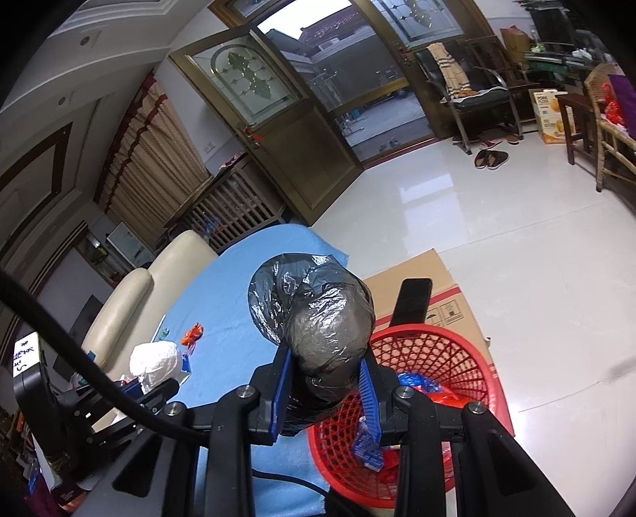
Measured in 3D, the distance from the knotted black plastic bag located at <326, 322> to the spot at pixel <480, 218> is 131 cm.
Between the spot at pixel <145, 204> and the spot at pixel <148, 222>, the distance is 36 cm.
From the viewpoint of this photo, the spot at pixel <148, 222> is 332 cm away.
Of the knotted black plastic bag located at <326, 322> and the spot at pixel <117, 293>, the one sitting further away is the spot at pixel <117, 293>.
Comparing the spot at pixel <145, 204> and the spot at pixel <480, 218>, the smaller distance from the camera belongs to the spot at pixel <480, 218>.
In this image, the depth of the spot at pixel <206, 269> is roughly 92 cm.
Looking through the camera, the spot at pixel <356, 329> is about 10 cm away.
